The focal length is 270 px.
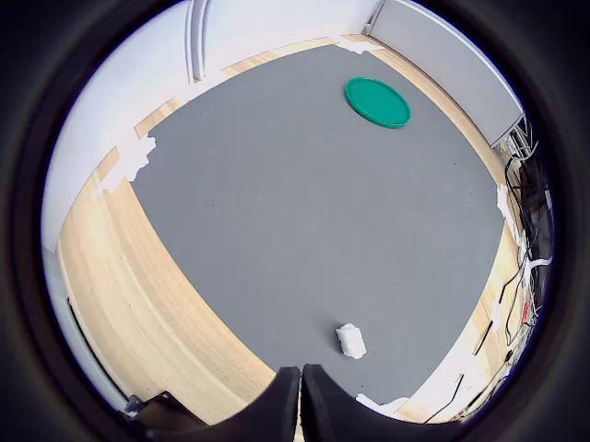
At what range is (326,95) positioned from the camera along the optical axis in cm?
25.2

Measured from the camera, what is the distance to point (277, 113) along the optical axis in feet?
0.769

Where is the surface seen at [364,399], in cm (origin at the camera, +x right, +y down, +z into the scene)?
(6.1, 15.5, 17.1)

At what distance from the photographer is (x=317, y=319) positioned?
0.189 m

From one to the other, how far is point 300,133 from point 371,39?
353mm

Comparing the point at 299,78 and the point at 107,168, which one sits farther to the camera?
the point at 299,78

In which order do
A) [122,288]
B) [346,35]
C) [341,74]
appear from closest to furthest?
[122,288], [341,74], [346,35]

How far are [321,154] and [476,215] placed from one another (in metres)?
0.210

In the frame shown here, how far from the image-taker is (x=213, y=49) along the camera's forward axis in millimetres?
199

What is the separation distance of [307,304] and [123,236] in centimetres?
17.4

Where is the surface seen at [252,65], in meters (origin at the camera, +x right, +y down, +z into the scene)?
(-0.057, -0.205, 0.255)

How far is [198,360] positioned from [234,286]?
7.4cm

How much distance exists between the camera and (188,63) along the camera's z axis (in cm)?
19.4

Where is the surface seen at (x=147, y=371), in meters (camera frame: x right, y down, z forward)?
(-0.139, 0.133, 0.149)

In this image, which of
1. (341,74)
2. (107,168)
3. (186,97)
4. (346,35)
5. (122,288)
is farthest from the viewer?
(346,35)

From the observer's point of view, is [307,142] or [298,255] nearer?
[298,255]

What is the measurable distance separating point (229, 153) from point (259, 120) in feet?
0.153

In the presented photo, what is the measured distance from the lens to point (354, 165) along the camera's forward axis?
229 mm

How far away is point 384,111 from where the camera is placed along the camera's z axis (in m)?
0.255

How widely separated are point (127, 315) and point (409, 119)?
367mm

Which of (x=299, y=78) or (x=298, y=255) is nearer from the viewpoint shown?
(x=298, y=255)

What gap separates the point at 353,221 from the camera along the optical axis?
0.702 ft

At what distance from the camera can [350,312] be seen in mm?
193
